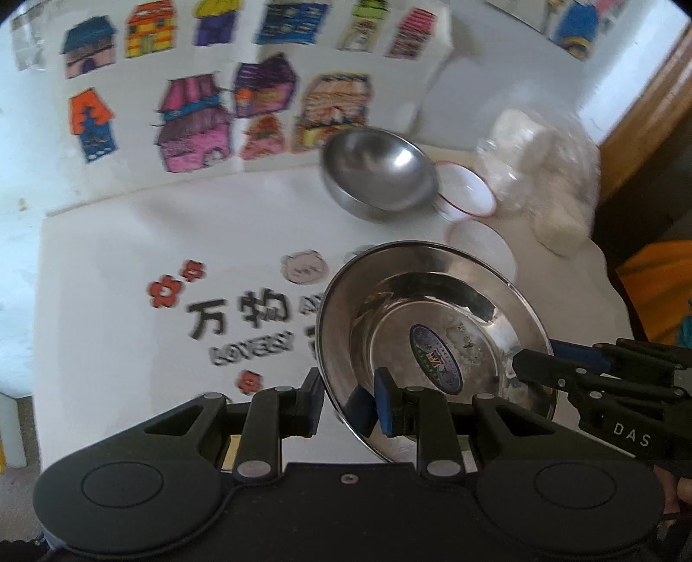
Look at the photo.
Please give distance of point (253,252) from the table at pixel (129,259). I need it in meters. Answer: Around 0.121 metres
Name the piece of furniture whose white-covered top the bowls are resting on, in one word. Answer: Table
Depth to point (382,320), please. I need it in meters. Answer: Around 0.181 metres
Of point (483,159) and the table at pixel (129,259), which is a longer way from the camera? Answer: Point (483,159)
Which is farther away in this picture, point (390,444) or point (272,114)? Answer: Point (272,114)
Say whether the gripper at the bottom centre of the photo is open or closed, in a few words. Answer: It is open.
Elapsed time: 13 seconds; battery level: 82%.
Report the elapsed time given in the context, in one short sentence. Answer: The elapsed time is 13 seconds.
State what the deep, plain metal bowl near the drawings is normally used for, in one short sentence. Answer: It is normally used for holding or mixing food.
